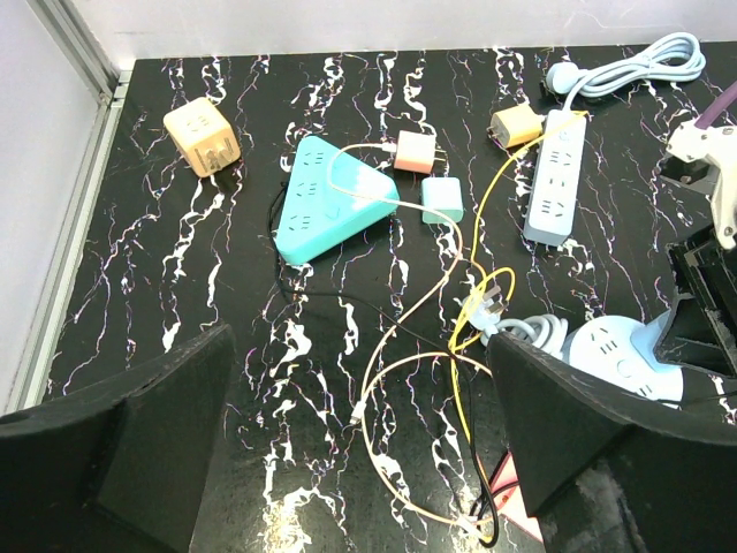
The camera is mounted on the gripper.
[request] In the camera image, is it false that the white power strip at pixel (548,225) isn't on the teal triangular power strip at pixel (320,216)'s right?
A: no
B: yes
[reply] B: yes
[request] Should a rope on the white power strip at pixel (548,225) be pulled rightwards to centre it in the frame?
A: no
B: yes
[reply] A: no
